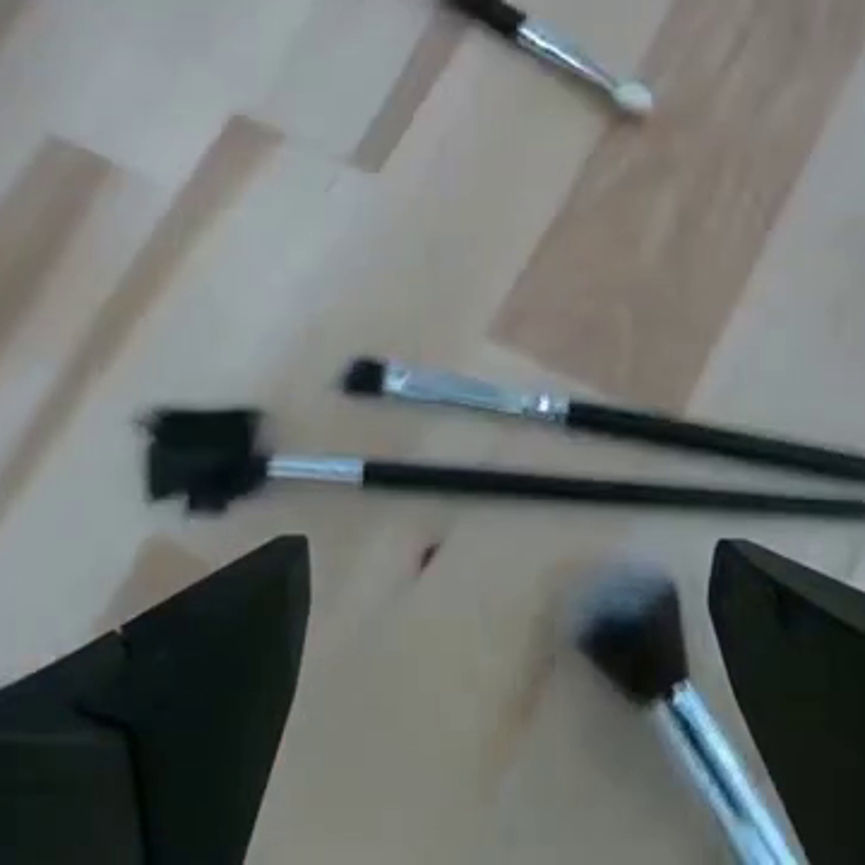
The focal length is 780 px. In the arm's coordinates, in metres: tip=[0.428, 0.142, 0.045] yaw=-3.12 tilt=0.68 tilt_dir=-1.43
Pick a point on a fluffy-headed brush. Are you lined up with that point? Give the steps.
Fluffy-headed brush: pixel (645, 642)
Spot straight below the gripper: (517, 604)
Error right in the picture ≈ 0.024 m
Error up in the picture ≈ -0.009 m
Picture right, in the arm's axes = (cos(yaw), sin(yaw)) = (cos(-3.12), sin(-3.12)) = (-1.000, -0.022)
Picture up, in the arm's axes = (-sin(yaw), cos(yaw)) = (0.022, -1.000)
Move = error right * picture right + error up * picture up = 0.024 * (-1.000, -0.022) + (-0.009) * (0.022, -1.000) = (-0.024, 0.008) m
New position = tip + move = (0.428, 0.142) + (-0.024, 0.008) = (0.404, 0.150) m
Length of the move = sqrt((-0.024)^2 + 0.008^2) = 0.025 m
Lined up (within 0.02 m)? 0.025 >= 0.02, so no
